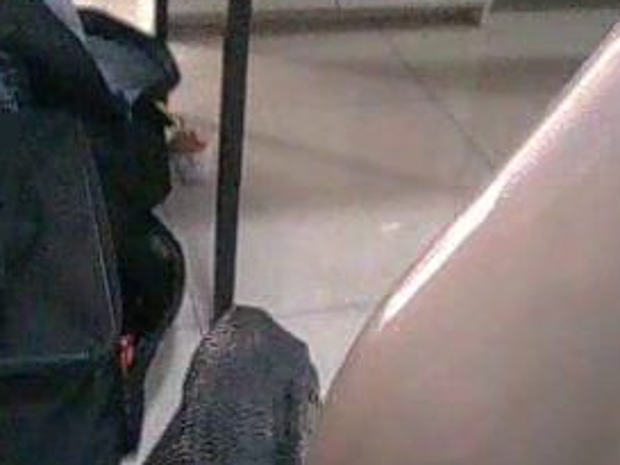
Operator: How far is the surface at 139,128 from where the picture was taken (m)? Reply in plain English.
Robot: I'd estimate 1.190 meters.
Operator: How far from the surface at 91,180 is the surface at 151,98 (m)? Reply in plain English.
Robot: I get 0.310 meters.
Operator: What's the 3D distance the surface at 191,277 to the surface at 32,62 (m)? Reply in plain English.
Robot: Best guess: 0.316 meters.
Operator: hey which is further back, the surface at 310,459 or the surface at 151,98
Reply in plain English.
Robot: It would be the surface at 151,98.
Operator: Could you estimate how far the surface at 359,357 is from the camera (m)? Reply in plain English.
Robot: Looks like 0.064 meters.
